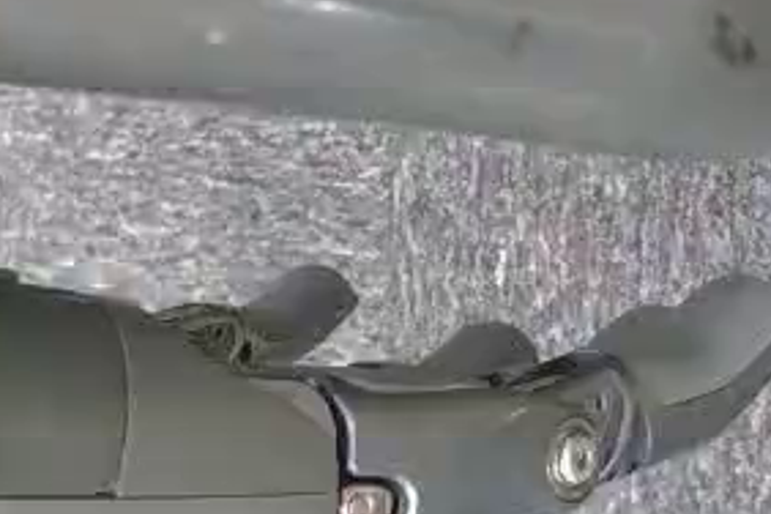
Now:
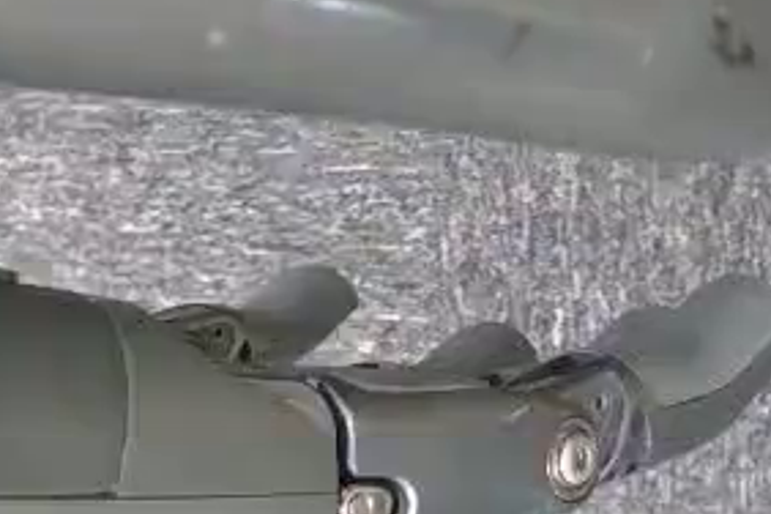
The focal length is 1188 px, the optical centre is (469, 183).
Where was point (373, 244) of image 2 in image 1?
[329, 181]
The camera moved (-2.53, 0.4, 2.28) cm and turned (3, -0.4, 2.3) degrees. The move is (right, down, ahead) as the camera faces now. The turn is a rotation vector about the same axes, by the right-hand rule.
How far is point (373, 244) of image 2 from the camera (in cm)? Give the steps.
Match in image 1: (329, 181)
Lens distortion: small
Corrected for the turn = (329, 181) rotated by (-3, 0.4, -2.3) degrees = (338, 249)
Disparity in x = 338 - 373 = -35 px
Pixels from centre = 338 - 469 = -131 px
Depth = (focal length · move right - pixels from centre · move ahead) / disparity = (1188 · (-2.53) - (-131) · 2.28) / (-35) = (-3005.64 - (-298.68)) / (-35) = -2706.96 / (-35) = 77.3 cm
